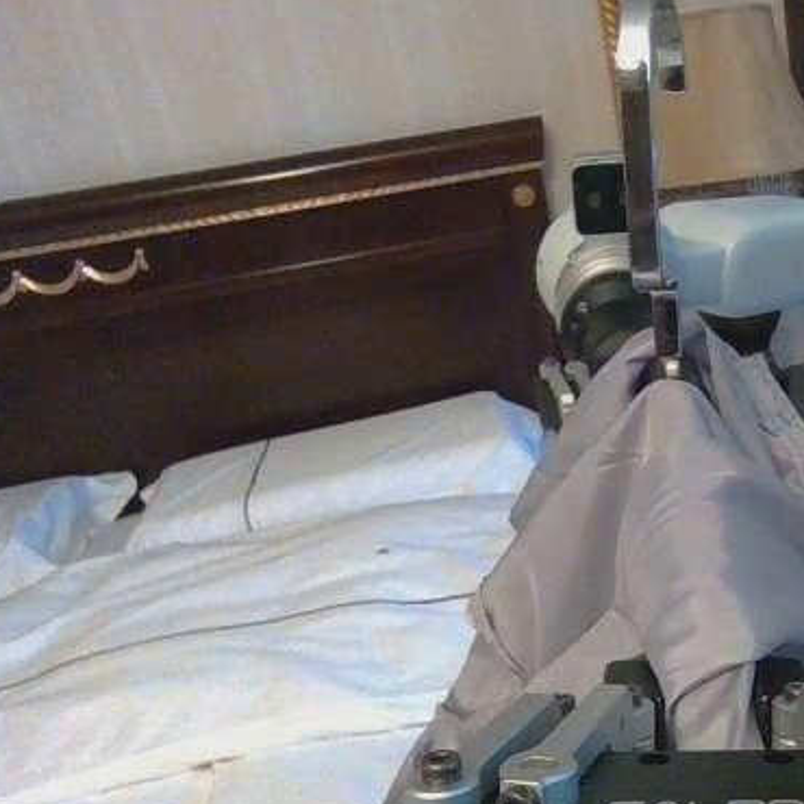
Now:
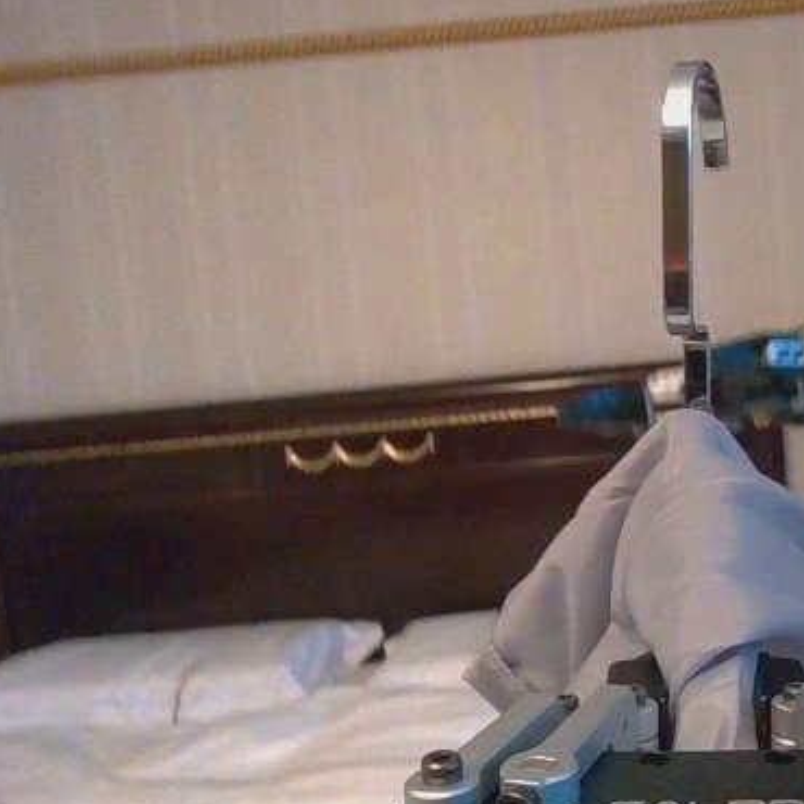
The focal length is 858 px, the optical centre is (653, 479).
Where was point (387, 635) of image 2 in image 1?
[142, 483]
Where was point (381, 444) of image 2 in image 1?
[77, 266]
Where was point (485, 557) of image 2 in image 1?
[239, 383]
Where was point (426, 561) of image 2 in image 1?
[170, 396]
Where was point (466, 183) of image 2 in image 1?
out of view
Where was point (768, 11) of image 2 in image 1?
out of view
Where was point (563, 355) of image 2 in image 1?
[285, 138]
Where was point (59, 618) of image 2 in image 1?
out of view
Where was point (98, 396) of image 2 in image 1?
out of view
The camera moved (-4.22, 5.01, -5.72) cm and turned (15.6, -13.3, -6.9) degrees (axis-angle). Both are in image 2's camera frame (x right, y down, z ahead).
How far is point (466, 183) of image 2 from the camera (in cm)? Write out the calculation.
Match in image 1: out of view, so can't triangulate
Depth ≈ 196.0 cm
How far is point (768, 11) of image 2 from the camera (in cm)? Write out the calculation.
Match in image 1: out of view, so can't triangulate
Depth ≈ 191.6 cm
